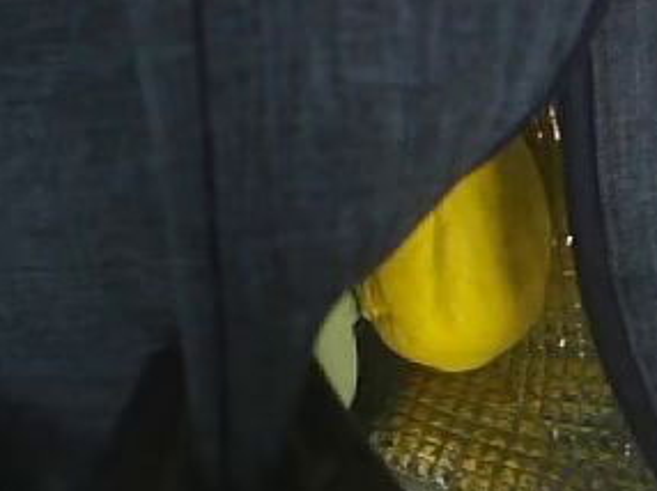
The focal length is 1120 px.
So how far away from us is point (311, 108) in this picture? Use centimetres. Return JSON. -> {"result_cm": 9.2}
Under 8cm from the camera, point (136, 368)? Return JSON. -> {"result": false}
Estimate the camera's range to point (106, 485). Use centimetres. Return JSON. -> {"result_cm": 9.0}
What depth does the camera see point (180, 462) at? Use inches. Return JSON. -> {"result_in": 3.8}
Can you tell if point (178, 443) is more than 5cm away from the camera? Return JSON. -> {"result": true}
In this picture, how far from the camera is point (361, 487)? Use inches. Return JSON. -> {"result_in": 3.7}
